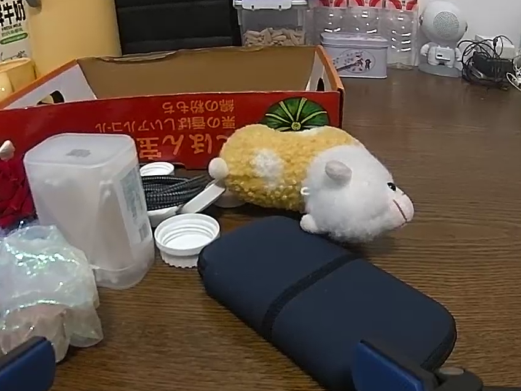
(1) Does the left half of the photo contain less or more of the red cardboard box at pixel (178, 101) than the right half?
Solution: more
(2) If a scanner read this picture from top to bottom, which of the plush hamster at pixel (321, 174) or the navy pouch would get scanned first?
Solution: the plush hamster
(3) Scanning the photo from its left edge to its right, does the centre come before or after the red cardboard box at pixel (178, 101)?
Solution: after
